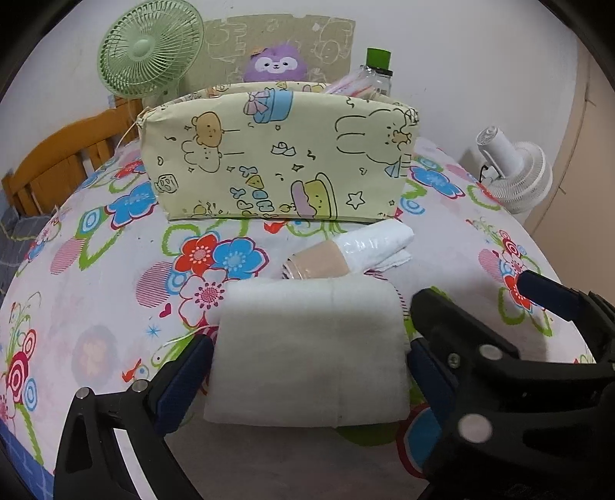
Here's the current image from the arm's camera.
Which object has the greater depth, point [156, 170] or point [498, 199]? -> I think point [498, 199].
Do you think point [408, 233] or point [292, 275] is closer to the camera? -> Point [292, 275] is closer.
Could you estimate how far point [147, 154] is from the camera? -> The depth is 0.126 m.
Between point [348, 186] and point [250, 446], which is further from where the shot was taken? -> The more distant is point [348, 186].
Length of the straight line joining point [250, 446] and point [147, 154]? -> My estimate is 0.190 m.
